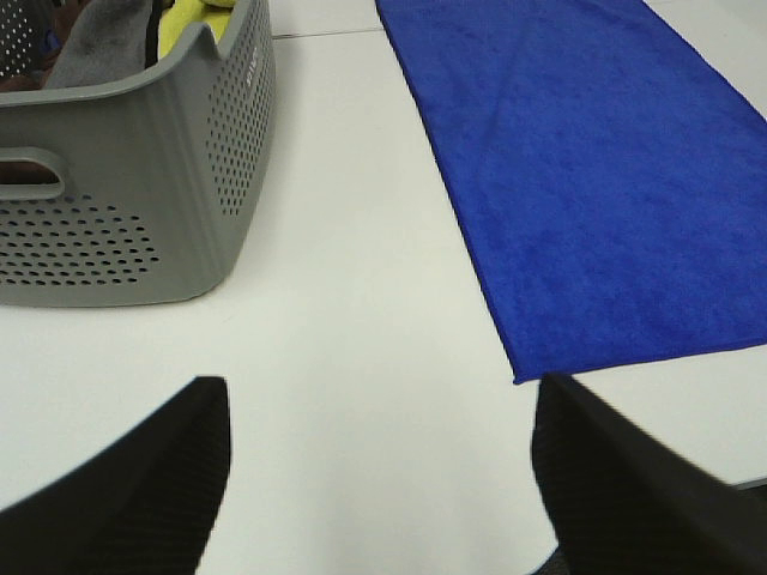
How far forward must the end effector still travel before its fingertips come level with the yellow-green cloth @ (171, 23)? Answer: around 15.6 in
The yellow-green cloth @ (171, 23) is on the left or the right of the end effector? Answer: left
